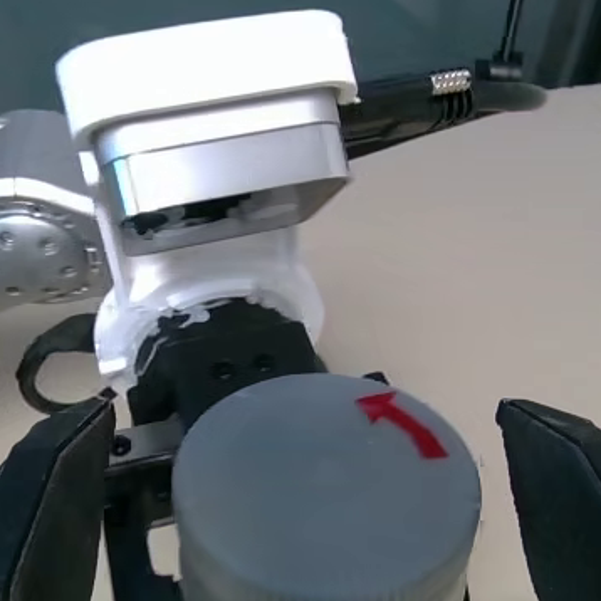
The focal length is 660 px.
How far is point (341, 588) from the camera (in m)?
0.092
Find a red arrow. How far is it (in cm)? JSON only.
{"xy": [375, 403], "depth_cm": 11.8}
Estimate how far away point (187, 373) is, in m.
0.165
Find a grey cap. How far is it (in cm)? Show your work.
Location: (326, 494)
Edge pixels: (175, 503), (479, 503)
Size in the image = 479 − 175 = 304 px
True size ≈ 4.7 cm
Distance from the camera = focal length × true size ÷ size in the image = 660 × 4.7 ÷ 304 = 10.2 cm
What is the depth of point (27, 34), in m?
1.081
